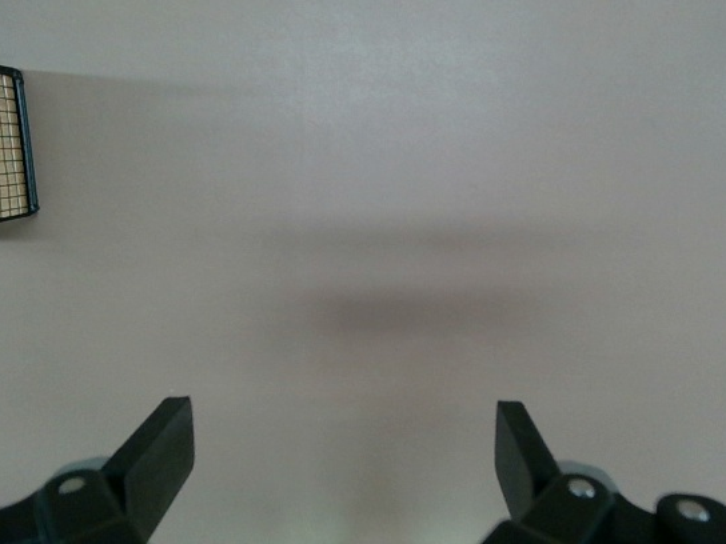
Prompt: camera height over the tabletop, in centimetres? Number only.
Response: 56.8

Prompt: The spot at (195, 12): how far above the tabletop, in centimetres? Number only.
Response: 0.0

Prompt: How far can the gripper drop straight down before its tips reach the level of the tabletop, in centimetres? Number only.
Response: 41.6

